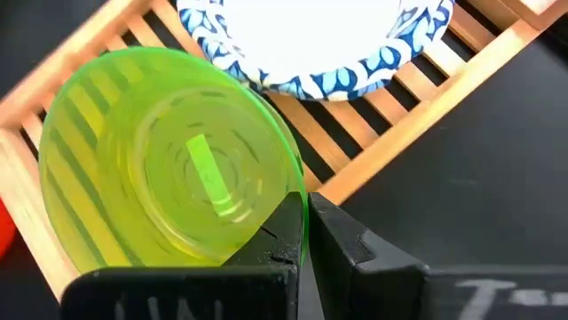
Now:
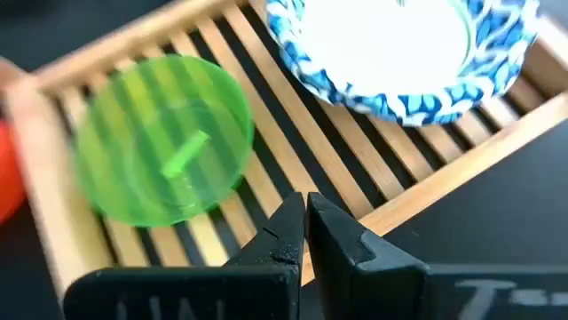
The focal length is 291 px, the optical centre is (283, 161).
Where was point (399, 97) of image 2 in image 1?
[314, 78]
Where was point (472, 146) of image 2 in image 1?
[418, 101]
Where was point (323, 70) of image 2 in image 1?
[236, 63]
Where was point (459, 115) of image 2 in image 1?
[385, 80]
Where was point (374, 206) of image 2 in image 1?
[322, 181]
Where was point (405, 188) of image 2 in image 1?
[351, 157]
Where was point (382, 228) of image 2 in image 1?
hidden
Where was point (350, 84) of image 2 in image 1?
[264, 73]
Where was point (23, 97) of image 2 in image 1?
out of view
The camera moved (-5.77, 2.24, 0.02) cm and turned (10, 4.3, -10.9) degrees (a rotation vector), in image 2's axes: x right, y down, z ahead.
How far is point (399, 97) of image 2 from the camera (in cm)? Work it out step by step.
Same point in image 1: (314, 78)
Lens distortion: small
Corrected for the turn = (314, 78) rotated by (-10, -4.3, 10.9) degrees = (301, 136)
Disparity in x = 301 - 399 = -98 px
Pixels from centre = 301 - 283 = 18 px
Depth = (focal length · move right - pixels from centre · move ahead) / disparity = (291 · (-5.77) - 18 · 0.02) / (-98) = (-1679.07 - 0.36) / (-98) = -1679.43 / (-98) = 17.1 cm
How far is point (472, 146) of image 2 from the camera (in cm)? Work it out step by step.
Same point in image 1: (418, 101)
Lens distortion: small
Corrected for the turn = (418, 101) rotated by (-10, -4.3, 10.9) degrees = (395, 177)
Disparity in x = 395 - 472 = -77 px
Pixels from centre = 395 - 283 = 112 px
Depth = (focal length · move right - pixels from centre · move ahead) / disparity = (291 · (-5.77) - 112 · 0.02) / (-77) = (-1679.07 - 2.24) / (-77) = -1681.31 / (-77) = 21.8 cm
